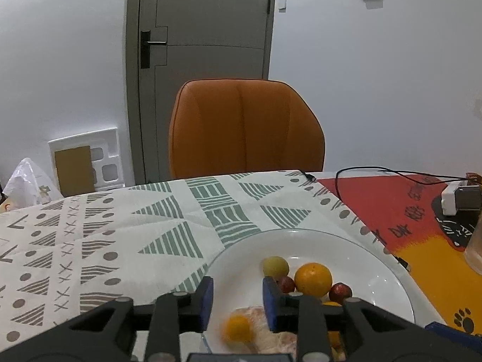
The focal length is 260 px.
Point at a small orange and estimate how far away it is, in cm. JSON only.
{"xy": [238, 329], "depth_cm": 20.2}
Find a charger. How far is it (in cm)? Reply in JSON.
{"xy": [461, 198], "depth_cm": 40.6}
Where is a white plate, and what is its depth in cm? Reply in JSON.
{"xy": [376, 263], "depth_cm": 25.8}
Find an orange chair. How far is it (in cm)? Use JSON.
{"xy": [245, 129], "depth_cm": 72.0}
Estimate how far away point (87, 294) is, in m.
0.232
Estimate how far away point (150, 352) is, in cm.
6.2
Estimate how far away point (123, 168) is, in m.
1.512
